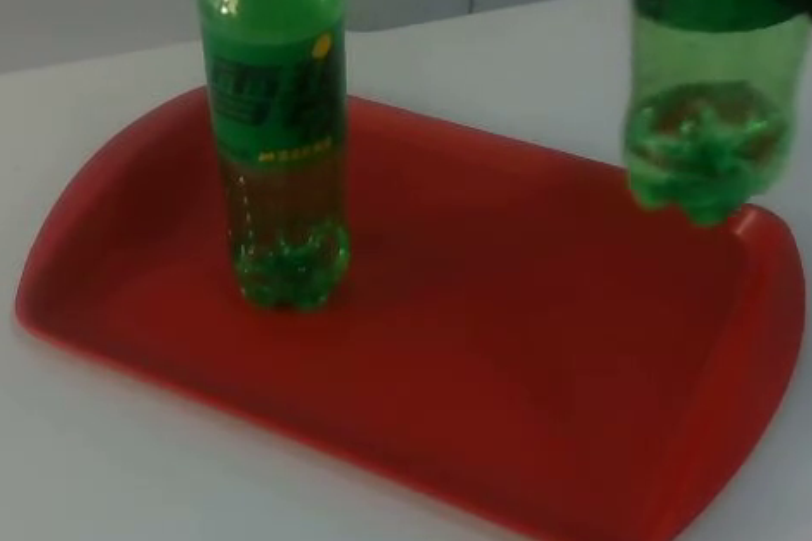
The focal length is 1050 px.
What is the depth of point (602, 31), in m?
0.721
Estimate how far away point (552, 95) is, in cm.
67.7
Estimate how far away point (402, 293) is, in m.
0.561
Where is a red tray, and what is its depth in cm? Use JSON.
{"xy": [559, 359], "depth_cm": 52.8}
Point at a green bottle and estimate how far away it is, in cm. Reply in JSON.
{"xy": [274, 49], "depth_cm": 43.5}
